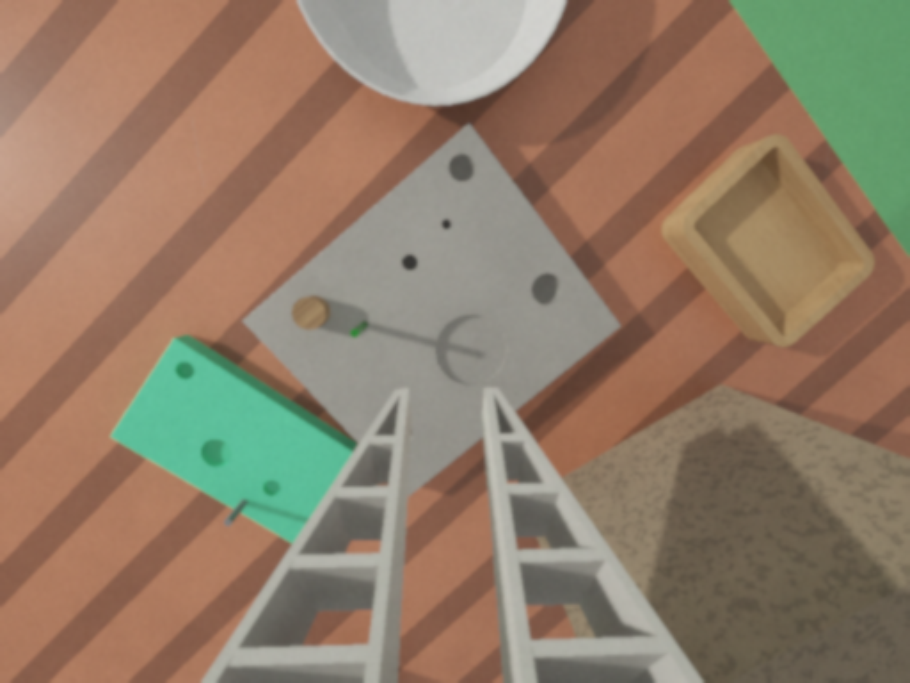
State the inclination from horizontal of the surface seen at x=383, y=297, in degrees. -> Around 0 degrees.
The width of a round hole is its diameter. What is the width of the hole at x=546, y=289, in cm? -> Around 1.8 cm.
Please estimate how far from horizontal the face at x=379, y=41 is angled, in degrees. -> Around 0 degrees.
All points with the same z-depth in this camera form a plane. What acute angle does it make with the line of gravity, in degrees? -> Around 79 degrees.
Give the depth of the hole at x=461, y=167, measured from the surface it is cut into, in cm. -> Around 0.8 cm.
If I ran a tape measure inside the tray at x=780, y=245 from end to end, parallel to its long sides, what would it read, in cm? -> Around 8.9 cm.
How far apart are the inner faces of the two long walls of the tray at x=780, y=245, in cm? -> Around 6.0 cm.
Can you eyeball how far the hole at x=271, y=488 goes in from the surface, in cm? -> Around 0.5 cm.
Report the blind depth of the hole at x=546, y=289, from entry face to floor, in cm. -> Around 1.0 cm.
